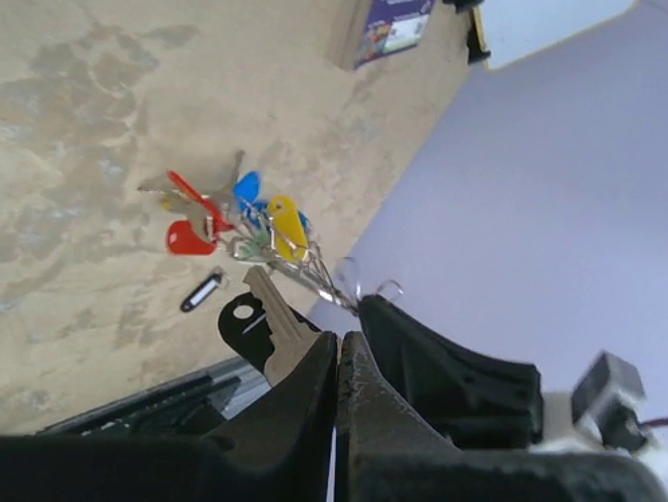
Range to the surface at x=660, y=405?

~27.9 in

Say how far the surface at x=372, y=53 is from the surface at x=121, y=128.

~8.9 in

How far is the surface at x=625, y=325 from where the picture was taken?

~28.5 in

what is distance of the surface at x=585, y=306 to the camera

~29.2 in

The surface at x=545, y=137: less than 73 in from camera? Yes or no?

Yes

What is the distance between the surface at x=585, y=306 and the surface at x=660, y=405, measured point to point?

~6.8 in

How far from the camera would you say the surface at x=121, y=128 is?

~12.2 in

